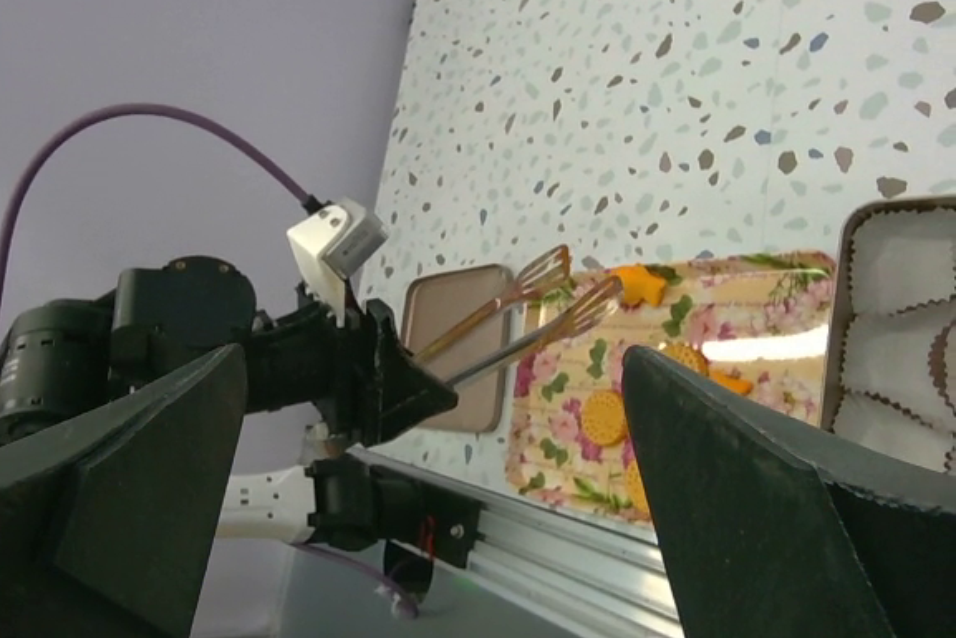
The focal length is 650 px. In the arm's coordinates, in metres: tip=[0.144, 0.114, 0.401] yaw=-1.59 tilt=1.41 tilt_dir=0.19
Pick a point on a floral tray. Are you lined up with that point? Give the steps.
Floral tray: at (754, 310)
Spot straight below the gripper: right of the image
Offset right in the image ≈ -0.095 m
Offset up in the image ≈ 0.140 m
Image right, in the arm's axes = (cos(yaw), sin(yaw)) = (cos(-1.59), sin(-1.59)) = (-0.019, -1.000)
Image up, in the arm's axes = (-sin(yaw), cos(yaw)) = (1.000, -0.019)
Move = offset right × image right + offset up × image up = -0.095 × (-0.019, -1.000) + 0.140 × (1.000, -0.019) = (0.142, 0.092) m
New position = tip + move = (0.144, 0.114) + (0.142, 0.092) = (0.286, 0.206) m
Length of the move = √(0.142² + 0.092²) = 0.169 m
Lined up (within 0.02 m)? 0.169 ≥ 0.02, so no
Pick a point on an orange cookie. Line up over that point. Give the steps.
Orange cookie: at (603, 423)
Spot straight below the gripper: right of the image
Offset right in the image ≈ -0.235 m
Offset up in the image ≈ 0.077 m
Image right, in the arm's axes = (cos(yaw), sin(yaw)) = (cos(-1.59), sin(-1.59)) = (-0.019, -1.000)
Image up, in the arm's axes = (-sin(yaw), cos(yaw)) = (1.000, -0.019)
Move = offset right × image right + offset up × image up = -0.235 × (-0.019, -1.000) + 0.077 × (1.000, -0.019) = (0.081, 0.234) m
New position = tip + move = (0.144, 0.114) + (0.081, 0.234) = (0.225, 0.348) m
Length of the move = √(0.081² + 0.234²) = 0.248 m
Lined up to begin with (within 0.02 m)? 0.248 ≥ 0.02, so no
